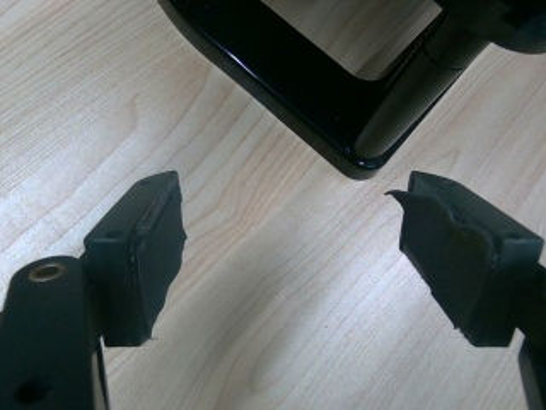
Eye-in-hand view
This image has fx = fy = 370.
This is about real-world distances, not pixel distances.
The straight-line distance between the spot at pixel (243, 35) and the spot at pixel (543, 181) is 17.4 cm.
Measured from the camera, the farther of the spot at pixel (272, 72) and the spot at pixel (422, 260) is the spot at pixel (272, 72).
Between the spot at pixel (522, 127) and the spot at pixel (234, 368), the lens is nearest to the spot at pixel (234, 368).
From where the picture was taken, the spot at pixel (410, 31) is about 21.3 cm away.
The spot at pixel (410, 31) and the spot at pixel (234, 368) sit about 20.0 cm from each other.
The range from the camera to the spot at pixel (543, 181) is 19.7 cm.
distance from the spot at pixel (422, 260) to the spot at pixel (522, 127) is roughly 15.9 cm
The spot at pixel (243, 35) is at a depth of 18.3 cm.
